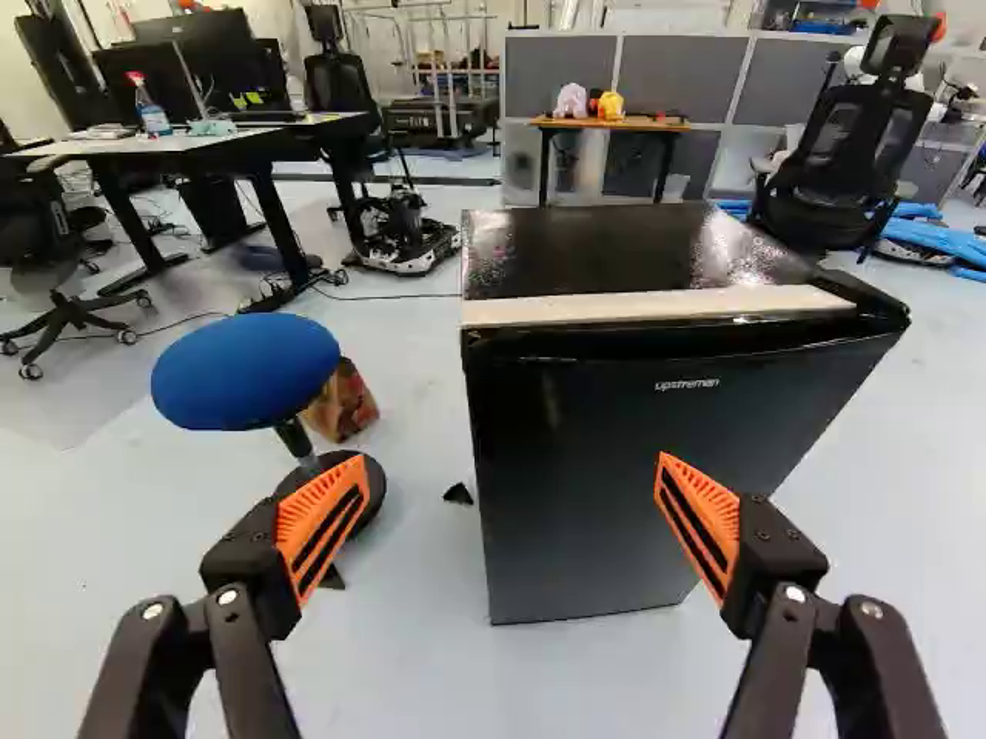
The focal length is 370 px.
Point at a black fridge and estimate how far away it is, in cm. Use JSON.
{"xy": [632, 476], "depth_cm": 48.6}
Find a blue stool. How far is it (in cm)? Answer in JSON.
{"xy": [245, 373], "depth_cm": 60.9}
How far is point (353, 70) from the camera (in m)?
1.992
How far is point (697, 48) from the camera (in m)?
2.347
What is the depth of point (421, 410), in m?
1.355
